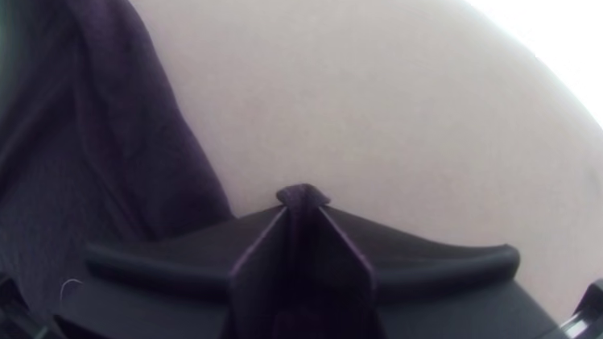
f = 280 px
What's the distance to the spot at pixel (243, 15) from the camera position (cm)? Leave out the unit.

12.9

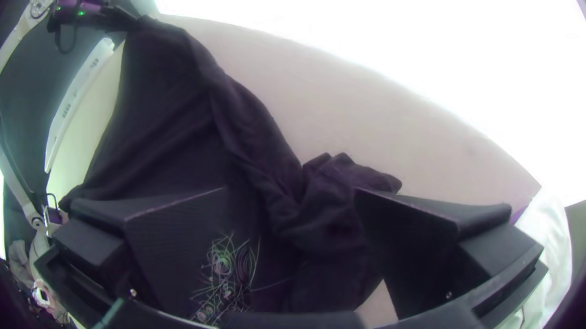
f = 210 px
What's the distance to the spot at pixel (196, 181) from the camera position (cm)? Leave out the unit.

23.4

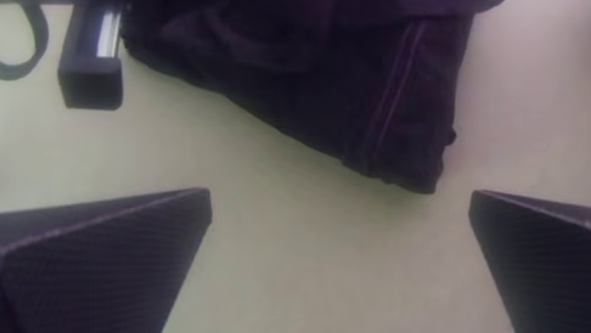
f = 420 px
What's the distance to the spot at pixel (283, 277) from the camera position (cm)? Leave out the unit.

31.0

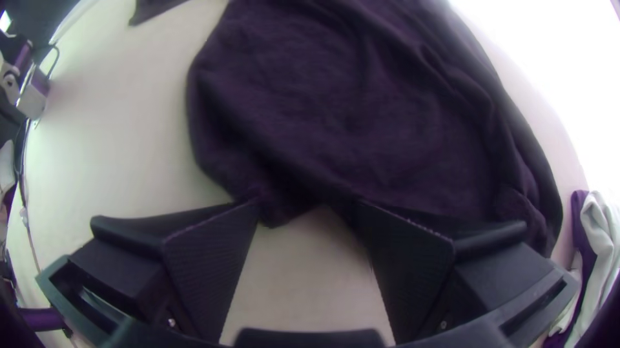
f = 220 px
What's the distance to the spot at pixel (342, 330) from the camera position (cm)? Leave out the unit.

10.3

